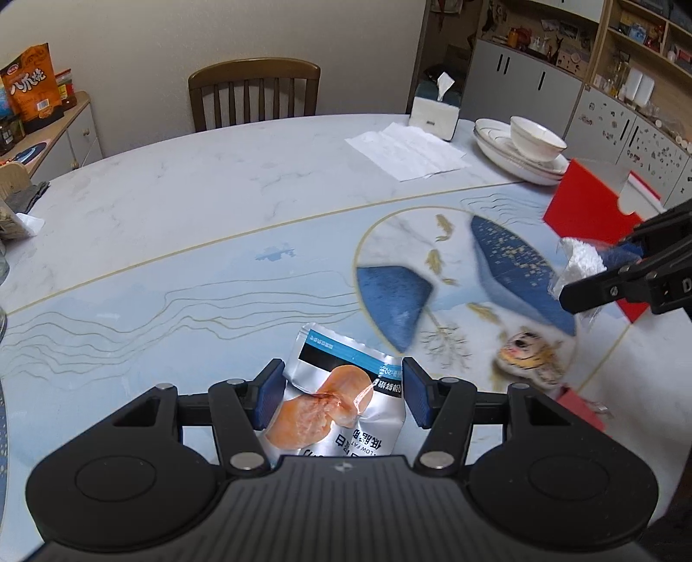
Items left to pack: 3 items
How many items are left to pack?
There are 3 items left to pack.
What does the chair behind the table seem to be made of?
Brown wood
Along the viewing direction, how far away is the spot at [418, 249]? Use centimeters. No need to be exact. Leave out the unit.
33
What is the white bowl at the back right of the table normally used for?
It is normally used for holding food or soup.
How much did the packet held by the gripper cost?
Can't tell from the photo
